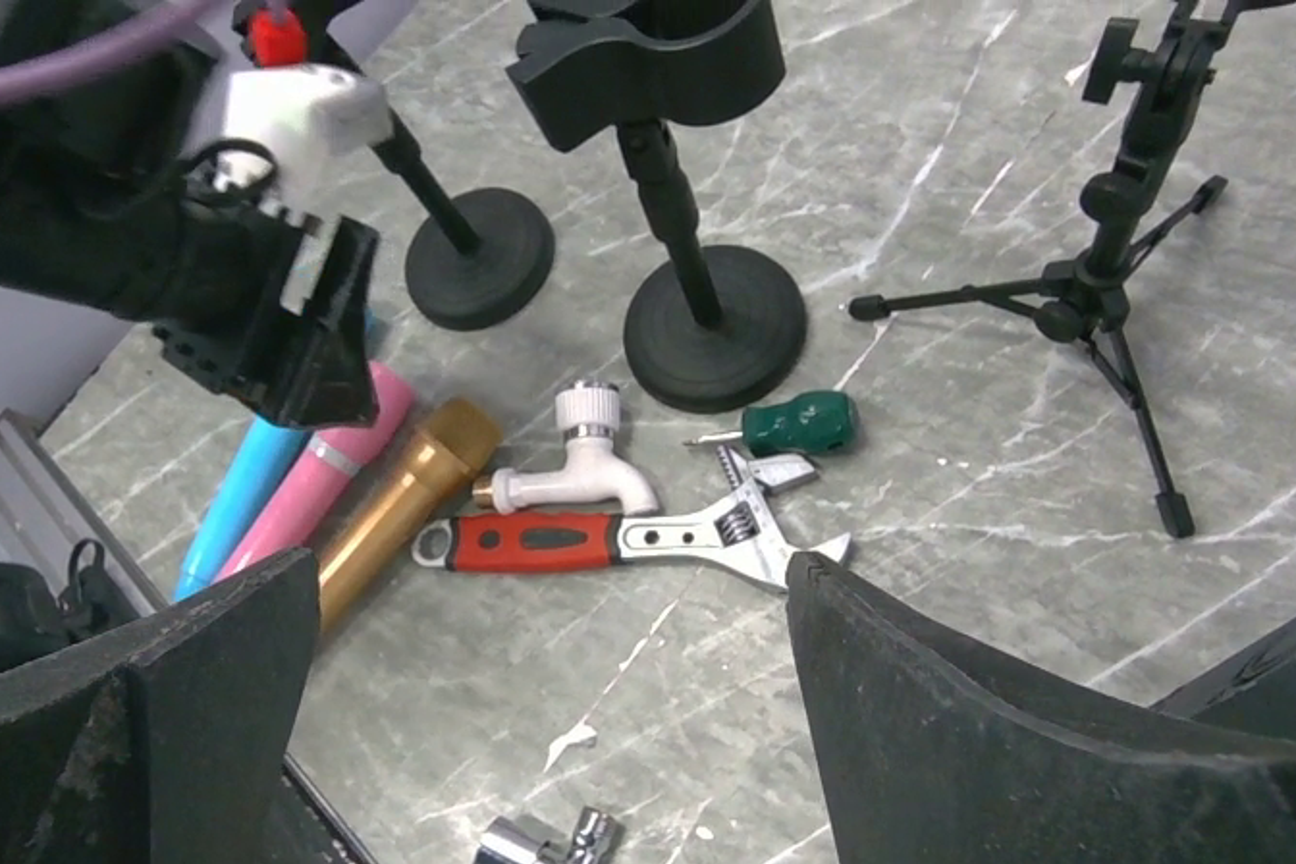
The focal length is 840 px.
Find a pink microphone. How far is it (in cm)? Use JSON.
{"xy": [346, 448], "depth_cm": 53.1}
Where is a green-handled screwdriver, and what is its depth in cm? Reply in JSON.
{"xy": [807, 425], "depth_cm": 44.4}
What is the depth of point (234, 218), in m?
0.367
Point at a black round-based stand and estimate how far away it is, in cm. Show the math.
Position in the image: (710, 367)
Edges: (631, 366), (802, 294)
Span in the image = sqrt((802 - 631)**2 + (366 - 294)**2) = 186 px
Physical span ~ 10.8 cm
Distance = focal length * physical span / span in the image = 840 * 10.8 / 186 = 48.8 cm
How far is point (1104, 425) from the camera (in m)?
0.423
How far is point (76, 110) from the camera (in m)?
0.271
